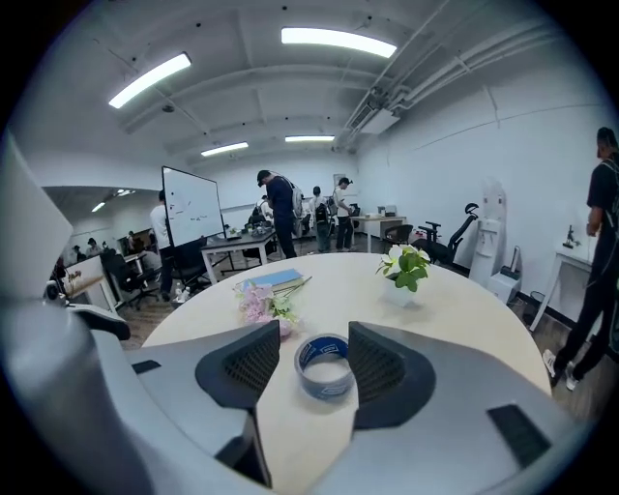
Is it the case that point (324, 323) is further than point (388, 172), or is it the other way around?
point (388, 172)

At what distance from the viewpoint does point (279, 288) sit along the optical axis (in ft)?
1.571

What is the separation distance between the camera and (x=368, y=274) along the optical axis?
529 millimetres

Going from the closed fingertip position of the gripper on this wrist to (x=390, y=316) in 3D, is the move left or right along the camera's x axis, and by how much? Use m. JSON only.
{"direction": "right", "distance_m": 0.189}

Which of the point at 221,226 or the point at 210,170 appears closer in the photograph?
the point at 221,226

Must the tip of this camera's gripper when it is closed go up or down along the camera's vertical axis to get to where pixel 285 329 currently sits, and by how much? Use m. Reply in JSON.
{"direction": "down", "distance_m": 0.108}

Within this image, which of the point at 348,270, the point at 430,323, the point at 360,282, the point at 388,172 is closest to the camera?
the point at 430,323

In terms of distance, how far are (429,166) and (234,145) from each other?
431.6 centimetres

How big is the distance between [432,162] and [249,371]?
3368 millimetres

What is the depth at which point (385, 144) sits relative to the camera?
3.103 m

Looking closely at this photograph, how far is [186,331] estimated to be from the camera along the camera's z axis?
0.941 ft

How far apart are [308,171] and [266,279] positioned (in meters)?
4.929

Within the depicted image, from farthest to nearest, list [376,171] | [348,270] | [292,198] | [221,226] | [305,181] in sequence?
[305,181] > [376,171] > [221,226] > [292,198] > [348,270]

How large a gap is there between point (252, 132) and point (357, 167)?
3651 millimetres

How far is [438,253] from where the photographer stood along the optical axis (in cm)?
154.7

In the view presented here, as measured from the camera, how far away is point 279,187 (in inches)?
69.47

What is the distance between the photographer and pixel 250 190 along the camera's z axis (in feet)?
14.665

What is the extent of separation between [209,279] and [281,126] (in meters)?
4.057

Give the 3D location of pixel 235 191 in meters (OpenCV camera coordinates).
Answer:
(-2.585, -1.983, 4.403)

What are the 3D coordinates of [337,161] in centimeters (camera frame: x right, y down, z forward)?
(87.8, -313.4, 465.4)

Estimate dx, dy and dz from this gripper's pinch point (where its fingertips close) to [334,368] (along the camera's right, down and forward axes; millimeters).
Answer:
(43, 143, 96)

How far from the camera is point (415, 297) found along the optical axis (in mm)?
348

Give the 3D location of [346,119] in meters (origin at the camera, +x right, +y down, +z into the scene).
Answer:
(0.927, -3.531, 3.088)

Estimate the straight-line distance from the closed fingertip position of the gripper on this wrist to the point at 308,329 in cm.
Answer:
22.9

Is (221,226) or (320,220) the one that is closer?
(221,226)

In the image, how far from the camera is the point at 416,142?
85.65 inches

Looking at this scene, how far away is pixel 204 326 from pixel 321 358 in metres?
0.316
